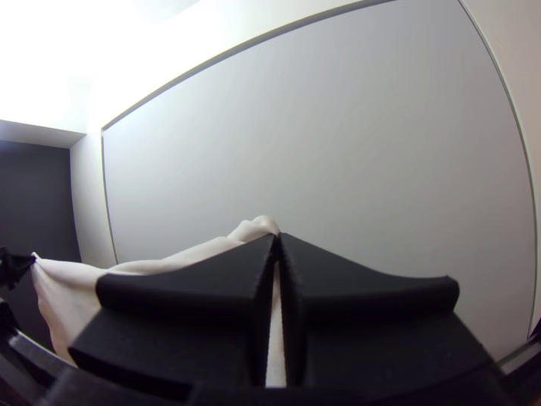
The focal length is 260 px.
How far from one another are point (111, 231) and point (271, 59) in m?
1.185

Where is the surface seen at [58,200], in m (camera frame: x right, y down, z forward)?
(-1.542, 0.039, 1.408)

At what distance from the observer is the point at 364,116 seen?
707 mm

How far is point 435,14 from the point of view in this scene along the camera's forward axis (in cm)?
56.1

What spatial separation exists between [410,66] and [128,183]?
128.8 cm

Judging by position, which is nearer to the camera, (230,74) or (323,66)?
(323,66)

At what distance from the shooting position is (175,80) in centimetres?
98.8

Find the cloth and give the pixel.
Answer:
(143, 267)

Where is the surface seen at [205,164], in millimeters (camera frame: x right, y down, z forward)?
(-243, -141, 934)

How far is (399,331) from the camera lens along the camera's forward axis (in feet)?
0.125

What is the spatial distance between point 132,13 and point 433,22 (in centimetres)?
143.8

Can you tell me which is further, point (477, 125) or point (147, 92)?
point (147, 92)

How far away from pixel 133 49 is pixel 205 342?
1.609 meters

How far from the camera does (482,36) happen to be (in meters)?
0.496

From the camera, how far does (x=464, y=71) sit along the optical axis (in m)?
0.558

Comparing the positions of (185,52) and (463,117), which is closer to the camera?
(463,117)

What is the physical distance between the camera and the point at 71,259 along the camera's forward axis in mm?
1408

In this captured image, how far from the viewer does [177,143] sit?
0.987m
